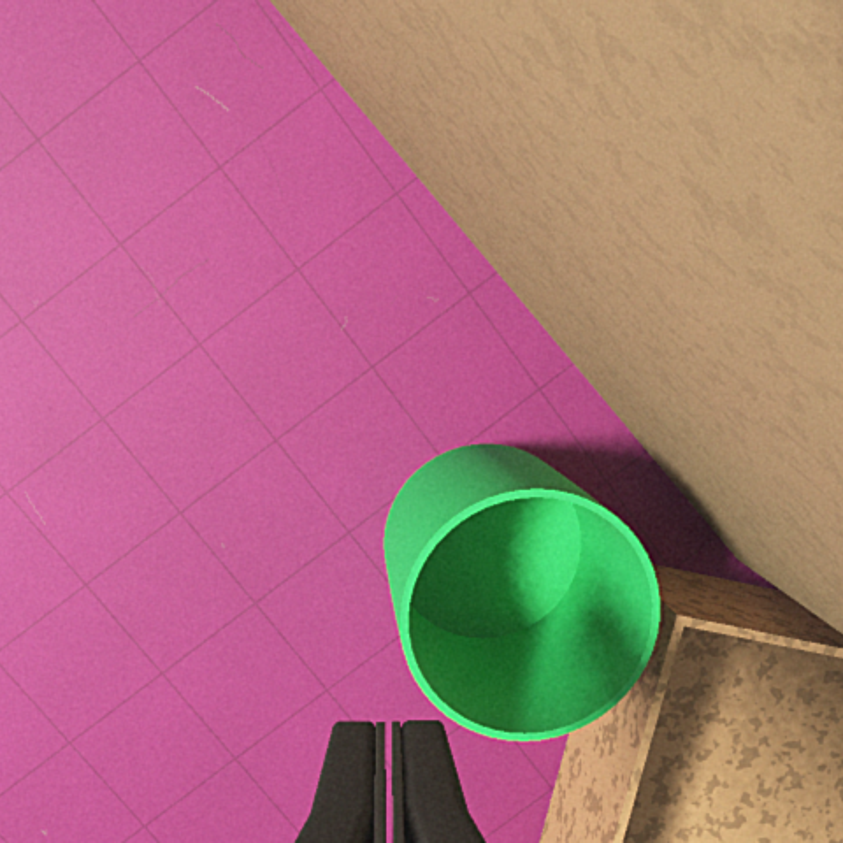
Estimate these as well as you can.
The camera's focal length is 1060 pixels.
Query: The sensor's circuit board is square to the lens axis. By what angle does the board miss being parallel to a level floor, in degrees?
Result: 12°
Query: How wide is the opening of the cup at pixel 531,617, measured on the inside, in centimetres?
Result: 4.5 centimetres
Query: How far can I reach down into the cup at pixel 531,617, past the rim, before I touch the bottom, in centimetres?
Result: 4.6 centimetres
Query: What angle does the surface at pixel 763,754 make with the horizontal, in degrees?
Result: 0°
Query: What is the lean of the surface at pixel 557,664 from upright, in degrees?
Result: 1°
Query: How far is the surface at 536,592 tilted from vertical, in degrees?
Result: 90°
